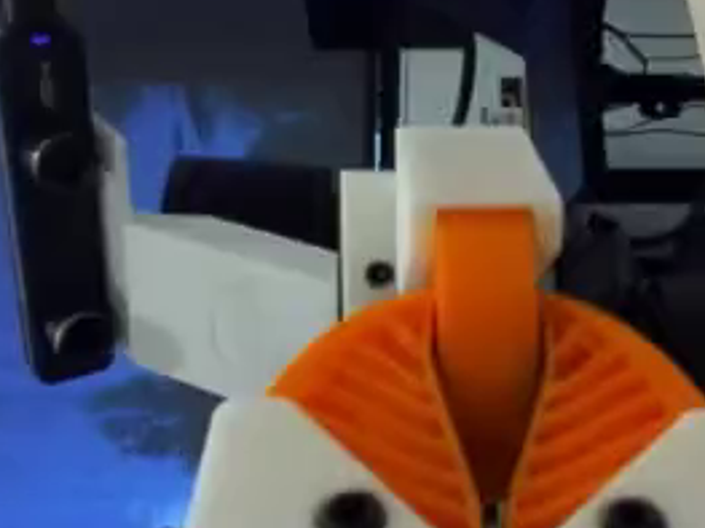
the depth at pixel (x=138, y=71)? Roughly 9.4ft.
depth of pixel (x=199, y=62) Roughly 9.4ft.
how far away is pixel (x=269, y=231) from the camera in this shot Roughly 1.1ft.
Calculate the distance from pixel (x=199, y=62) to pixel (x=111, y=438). Roughly 3.5ft.
